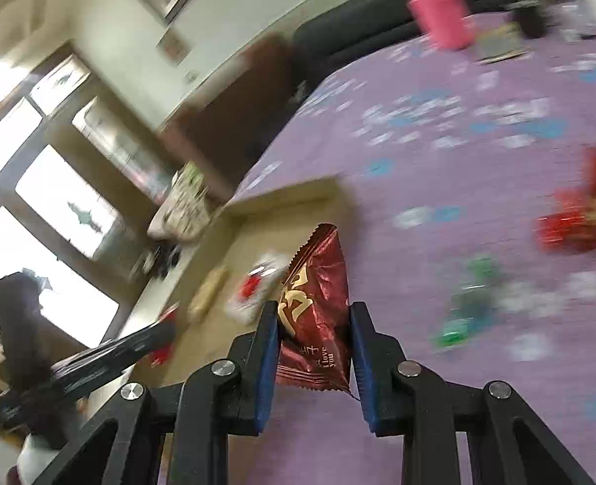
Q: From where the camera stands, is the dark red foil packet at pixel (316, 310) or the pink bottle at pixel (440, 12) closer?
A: dark red foil packet
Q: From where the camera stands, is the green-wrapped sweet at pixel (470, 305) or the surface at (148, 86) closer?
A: green-wrapped sweet at pixel (470, 305)
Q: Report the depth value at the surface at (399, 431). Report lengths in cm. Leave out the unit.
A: 6.4
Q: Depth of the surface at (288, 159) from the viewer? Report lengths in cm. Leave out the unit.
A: 47.0
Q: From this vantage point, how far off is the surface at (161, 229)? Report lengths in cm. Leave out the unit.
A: 232.5
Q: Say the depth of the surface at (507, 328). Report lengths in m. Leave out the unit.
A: 0.144
